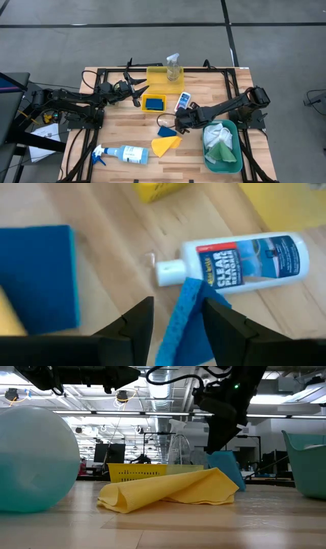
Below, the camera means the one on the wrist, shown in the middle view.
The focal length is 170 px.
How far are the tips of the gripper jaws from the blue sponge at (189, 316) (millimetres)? 11 millimetres
